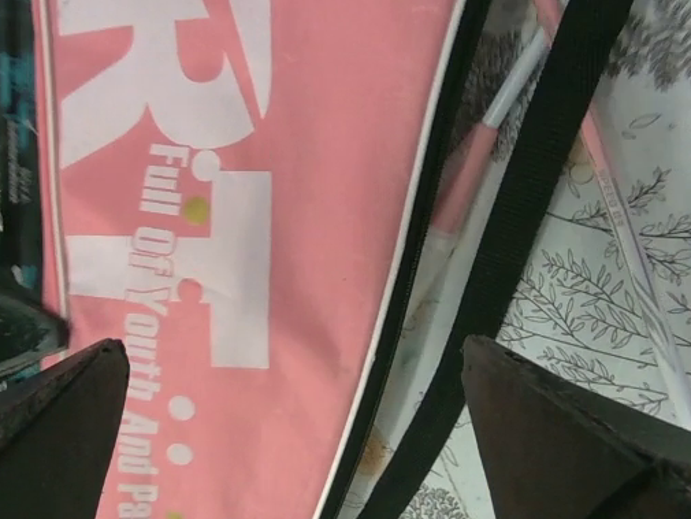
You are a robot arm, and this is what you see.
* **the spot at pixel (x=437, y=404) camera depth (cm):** 26.3
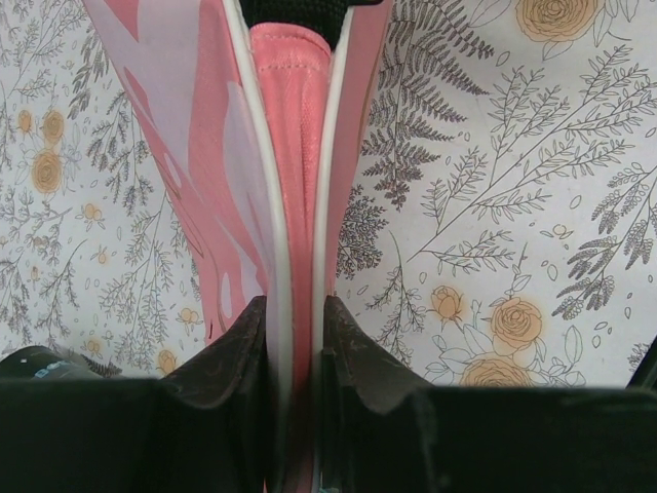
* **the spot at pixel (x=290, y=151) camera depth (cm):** 9.1
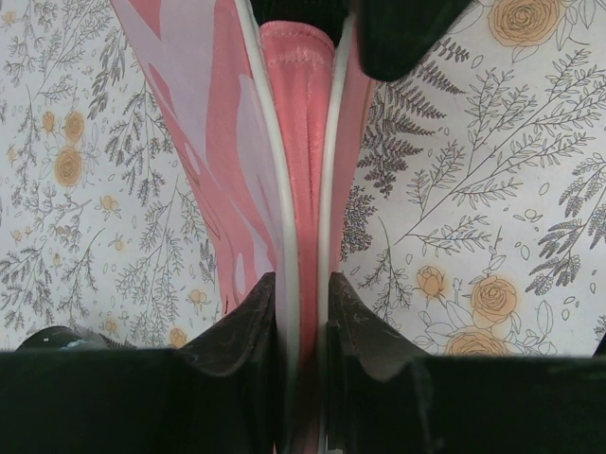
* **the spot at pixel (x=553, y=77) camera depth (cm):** 23.6
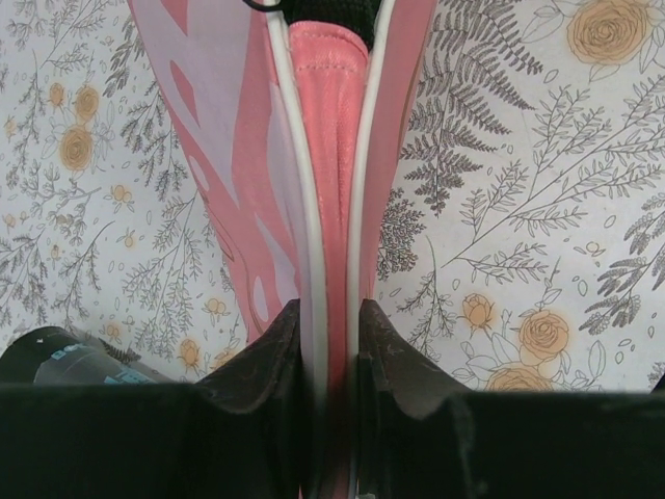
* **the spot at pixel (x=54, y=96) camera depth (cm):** 40.7
